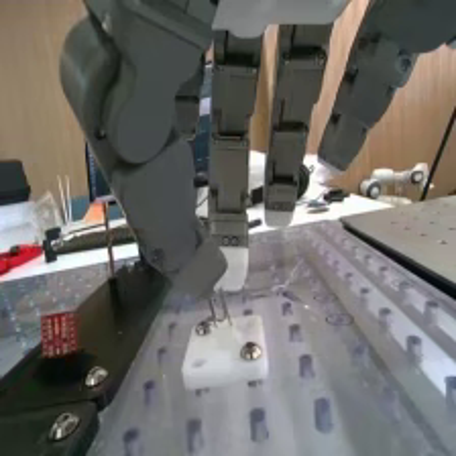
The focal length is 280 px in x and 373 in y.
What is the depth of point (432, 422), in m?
0.093
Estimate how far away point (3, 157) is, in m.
2.675
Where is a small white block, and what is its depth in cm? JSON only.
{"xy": [214, 359], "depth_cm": 13.1}
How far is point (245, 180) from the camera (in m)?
0.145
